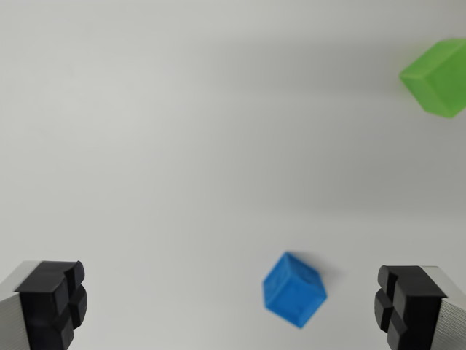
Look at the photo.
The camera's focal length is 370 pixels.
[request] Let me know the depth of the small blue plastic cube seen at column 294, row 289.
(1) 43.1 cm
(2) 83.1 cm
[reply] 1
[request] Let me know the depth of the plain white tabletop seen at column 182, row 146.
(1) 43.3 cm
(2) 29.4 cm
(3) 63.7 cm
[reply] 1
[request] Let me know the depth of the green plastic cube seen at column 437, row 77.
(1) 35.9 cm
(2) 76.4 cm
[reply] 1
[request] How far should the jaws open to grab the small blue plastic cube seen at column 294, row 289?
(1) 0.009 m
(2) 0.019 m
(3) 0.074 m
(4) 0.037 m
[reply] 3
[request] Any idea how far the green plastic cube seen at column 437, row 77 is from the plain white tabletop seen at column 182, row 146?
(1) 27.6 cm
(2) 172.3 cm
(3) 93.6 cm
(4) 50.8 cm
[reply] 1
